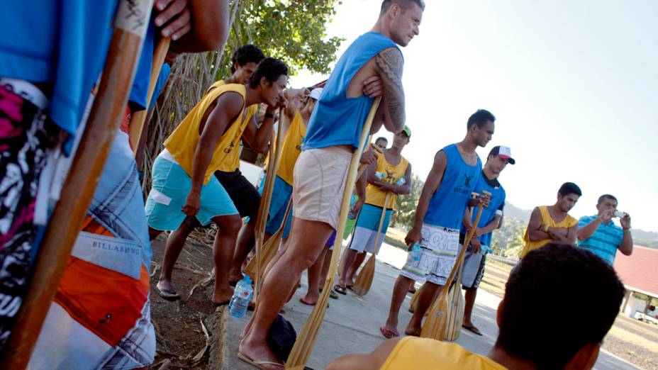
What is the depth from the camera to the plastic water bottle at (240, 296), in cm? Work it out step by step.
Edges: (248, 276), (234, 317)
True size across the view ≈ 30.2 cm
Size in the image = √((248 − 234)² + (317 − 276)²) = 43 px
Focal length ≈ 460 px
Depth = focal length × true size ÷ size in the image = 460 × 30.2 ÷ 43 = 323.1 cm
